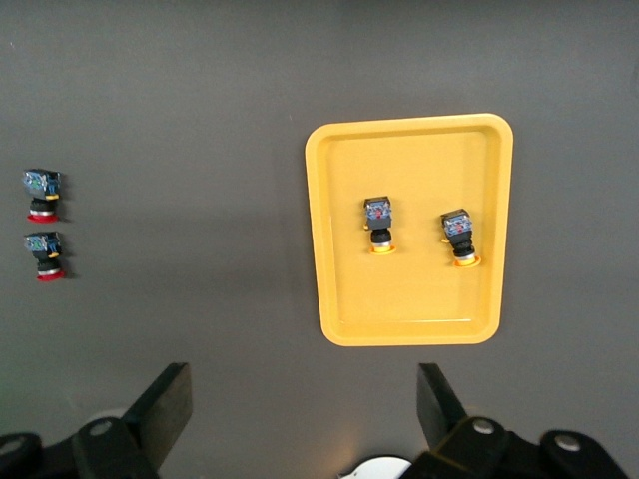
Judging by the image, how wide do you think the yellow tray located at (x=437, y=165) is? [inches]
About 10.4 in, judging by the image.
